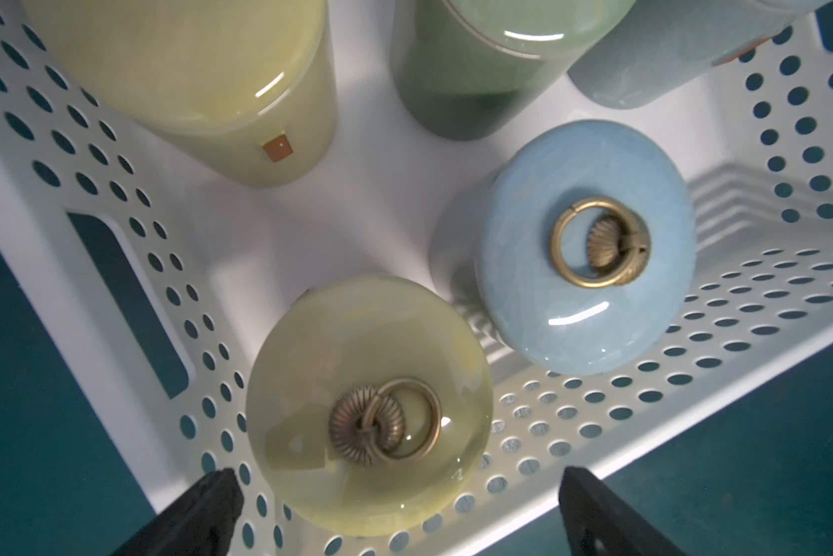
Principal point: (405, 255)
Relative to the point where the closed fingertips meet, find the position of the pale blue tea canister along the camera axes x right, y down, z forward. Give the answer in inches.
(1.9, -2.4, 0.2)
